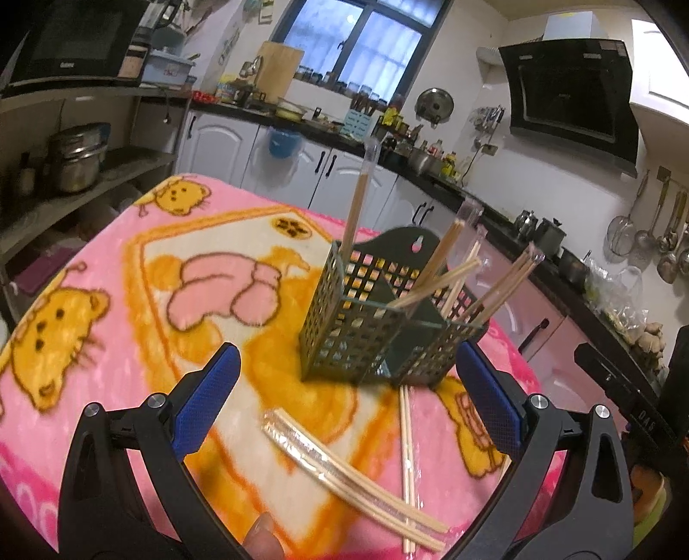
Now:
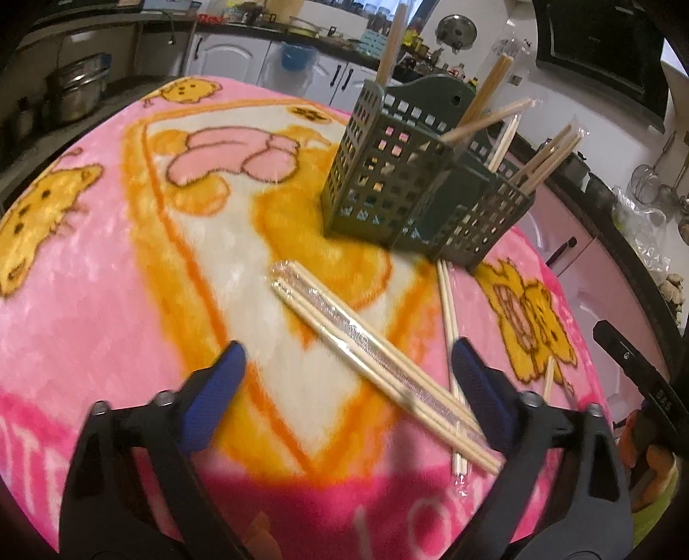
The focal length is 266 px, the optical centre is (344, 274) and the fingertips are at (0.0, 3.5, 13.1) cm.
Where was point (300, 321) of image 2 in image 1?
[285, 455]
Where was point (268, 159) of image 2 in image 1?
[253, 297]
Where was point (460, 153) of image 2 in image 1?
[414, 309]
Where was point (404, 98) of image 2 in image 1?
[368, 252]
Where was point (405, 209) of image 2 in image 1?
[367, 358]
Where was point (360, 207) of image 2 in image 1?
[329, 360]
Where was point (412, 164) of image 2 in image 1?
[371, 328]
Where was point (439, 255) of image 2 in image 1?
[401, 382]
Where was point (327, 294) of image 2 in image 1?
[304, 434]
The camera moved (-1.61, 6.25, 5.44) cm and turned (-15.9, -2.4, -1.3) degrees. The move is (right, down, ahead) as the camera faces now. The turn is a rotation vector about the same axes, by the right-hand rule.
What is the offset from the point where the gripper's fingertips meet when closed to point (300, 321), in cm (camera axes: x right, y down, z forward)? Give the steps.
Match in image 1: (285, 455)
Lens distortion: too large to triangulate
Depth by eye ≈ 15.2 cm
Right of the camera = (x - centre x) × depth / focal length = (300 - 344) × 15.2 / 266 = -2.5 cm
Down from the camera = (y - centre y) × depth / focal length = (321 - 274) × 15.2 / 266 = 2.7 cm
From the fingertips = (right, down, depth) - fingertips = (-2.5, 2.7, 15.2) - (0.0, 3.5, 13.1) = (-2.5, -0.8, 2.1) cm
Would the fingertips close on that exact spot? no
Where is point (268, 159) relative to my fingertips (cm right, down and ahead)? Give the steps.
Match in image 1: (253, 297)
Lens distortion: too large to triangulate
Depth by eye ≈ 26.2 cm
Right of the camera ≈ -8.2 cm
Down from the camera ≈ -12.5 cm
From the fingertips = (right, down, depth) - fingertips = (-8.2, -12.5, 26.2) - (0.0, 3.5, 13.1) = (-8.2, -16.0, 13.1) cm
Would the fingertips close on that exact spot? no
